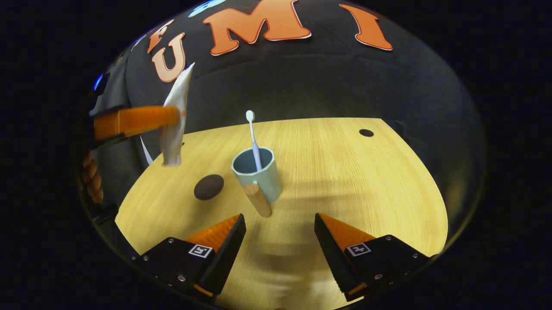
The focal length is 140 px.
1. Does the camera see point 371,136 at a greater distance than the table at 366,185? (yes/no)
yes
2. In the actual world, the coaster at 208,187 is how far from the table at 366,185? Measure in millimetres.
336 mm
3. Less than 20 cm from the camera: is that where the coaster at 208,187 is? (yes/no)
no
